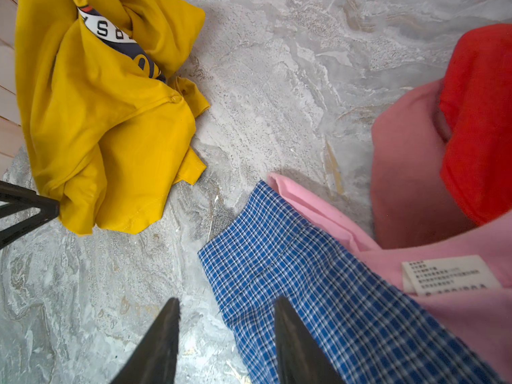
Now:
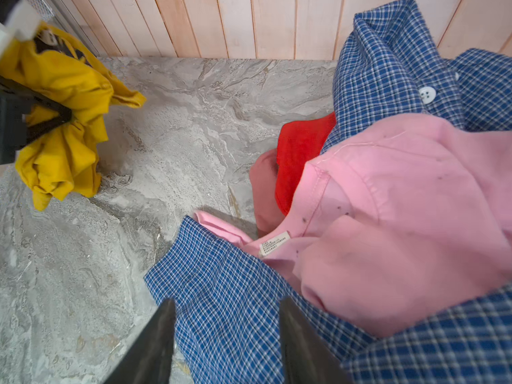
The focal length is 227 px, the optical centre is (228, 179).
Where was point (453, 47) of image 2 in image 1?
out of view
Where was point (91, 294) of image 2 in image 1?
[136, 253]
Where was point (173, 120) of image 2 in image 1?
[244, 32]
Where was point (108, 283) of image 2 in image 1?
[155, 245]
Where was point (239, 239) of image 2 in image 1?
[349, 236]
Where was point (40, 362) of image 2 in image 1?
[87, 310]
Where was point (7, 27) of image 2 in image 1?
out of view
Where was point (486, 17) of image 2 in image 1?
out of view
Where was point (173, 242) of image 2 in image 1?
[237, 213]
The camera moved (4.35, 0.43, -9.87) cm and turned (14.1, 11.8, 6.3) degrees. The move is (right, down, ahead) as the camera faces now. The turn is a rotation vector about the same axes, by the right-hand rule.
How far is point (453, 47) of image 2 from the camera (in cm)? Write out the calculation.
In image 1: out of view, so can't triangulate
Depth ≈ 32.8 cm
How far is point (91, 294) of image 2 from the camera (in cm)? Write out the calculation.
In image 1: (136, 253)
Lens distortion: small, but non-square pixels can throw off triangulation
Depth ≈ 29.9 cm
